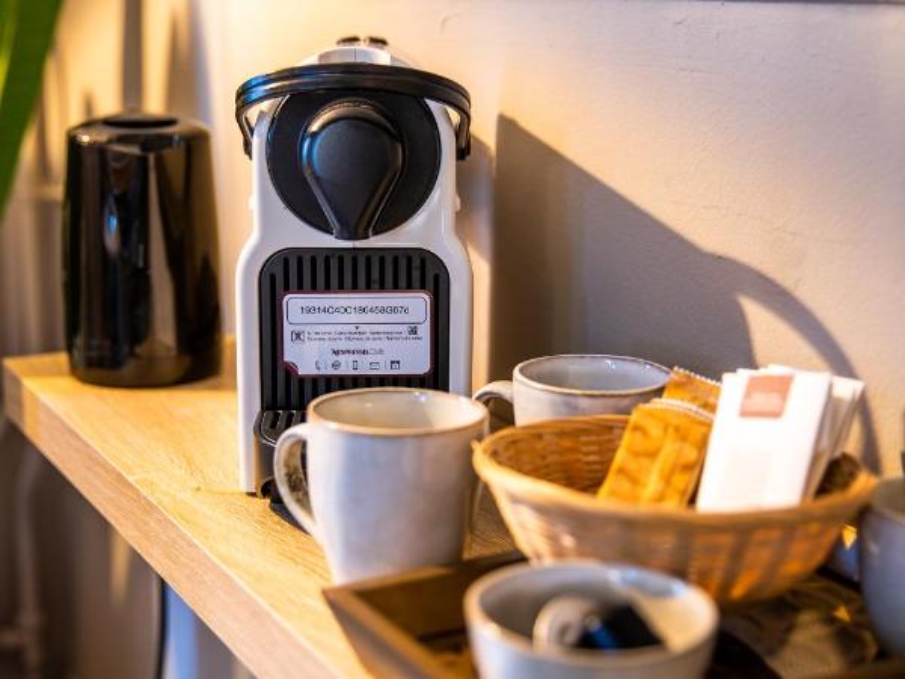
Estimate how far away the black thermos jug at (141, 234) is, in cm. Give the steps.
Endpoints: (135, 113), (144, 387)
True span ≈ 29.0 cm
Span in pixels = √((144 - 135)² + (387 - 113)²) = 274 px
Focal length ≈ 1220 px
Distance = focal length · true span / span in pixels = 1220 · 29.0 / 274 = 129.1 cm
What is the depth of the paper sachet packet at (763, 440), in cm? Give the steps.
Endpoints: (779, 370), (748, 511)
True span ≈ 7.3 cm
Span in pixels = √((779 - 748)² + (511 - 370)²) = 144 px
Distance = focal length · true span / span in pixels = 1220 · 7.3 / 144 = 61.8 cm
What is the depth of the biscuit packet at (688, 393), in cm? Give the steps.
Endpoints: (667, 382), (719, 398)
True span ≈ 3.2 cm
Span in pixels = √((719 - 667)² + (398 - 382)²) = 54 px
Distance = focal length · true span / span in pixels = 1220 · 3.2 / 54 = 72.3 cm
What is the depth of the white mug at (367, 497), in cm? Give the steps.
Endpoints: (275, 486), (477, 486)
True span ≈ 11.2 cm
Span in pixels = 477 - 275 = 202 px
Distance = focal length · true span / span in pixels = 1220 · 11.2 / 202 = 67.6 cm
